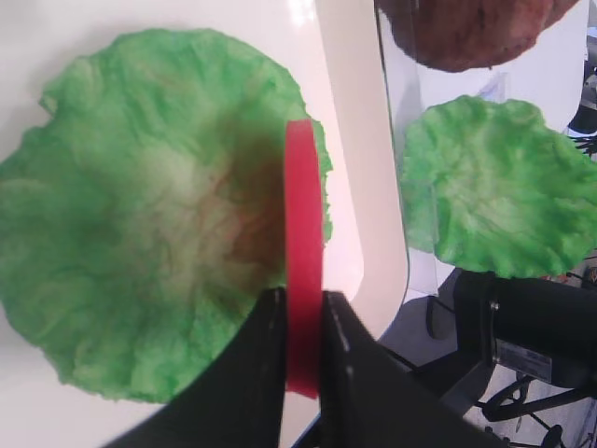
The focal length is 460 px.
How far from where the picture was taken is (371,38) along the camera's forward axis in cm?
20.1

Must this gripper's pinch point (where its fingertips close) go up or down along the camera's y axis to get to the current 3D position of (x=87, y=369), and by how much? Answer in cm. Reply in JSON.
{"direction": "down", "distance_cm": 1.9}

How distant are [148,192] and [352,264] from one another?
15.6 centimetres

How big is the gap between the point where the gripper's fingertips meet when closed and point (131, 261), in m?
0.05

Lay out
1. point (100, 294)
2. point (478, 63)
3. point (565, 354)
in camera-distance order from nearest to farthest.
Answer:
point (100, 294)
point (478, 63)
point (565, 354)

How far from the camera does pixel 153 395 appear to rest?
0.482ft

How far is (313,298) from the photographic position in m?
0.11

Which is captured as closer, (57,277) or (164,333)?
(57,277)

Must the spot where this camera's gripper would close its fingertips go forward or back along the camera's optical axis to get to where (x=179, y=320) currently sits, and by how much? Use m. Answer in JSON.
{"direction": "forward", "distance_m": 0.029}

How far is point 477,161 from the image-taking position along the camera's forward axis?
263 mm

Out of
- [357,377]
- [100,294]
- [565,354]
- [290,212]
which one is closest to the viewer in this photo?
[357,377]

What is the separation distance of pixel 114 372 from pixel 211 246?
47mm

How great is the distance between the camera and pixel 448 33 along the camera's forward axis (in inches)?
7.82

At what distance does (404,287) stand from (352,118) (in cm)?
10.4

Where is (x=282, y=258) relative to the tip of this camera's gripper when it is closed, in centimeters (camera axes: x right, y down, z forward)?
(-0.8, -0.7, 5.7)

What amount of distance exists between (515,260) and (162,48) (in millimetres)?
244

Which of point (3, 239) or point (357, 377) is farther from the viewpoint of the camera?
point (3, 239)

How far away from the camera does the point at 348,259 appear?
26.2 centimetres

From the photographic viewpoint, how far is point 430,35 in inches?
8.14

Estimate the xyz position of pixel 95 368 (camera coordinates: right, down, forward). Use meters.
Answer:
(-0.058, 0.047, 0.132)

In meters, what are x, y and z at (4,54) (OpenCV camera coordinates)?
(-0.074, -0.037, 0.115)

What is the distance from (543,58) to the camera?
45.6 cm

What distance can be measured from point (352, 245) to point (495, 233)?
0.09m

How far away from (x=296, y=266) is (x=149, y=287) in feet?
0.19

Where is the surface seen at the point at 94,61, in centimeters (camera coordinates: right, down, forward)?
(-5.1, -3.6, 11.6)

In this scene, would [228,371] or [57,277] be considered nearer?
[228,371]

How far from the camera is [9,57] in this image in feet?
0.38
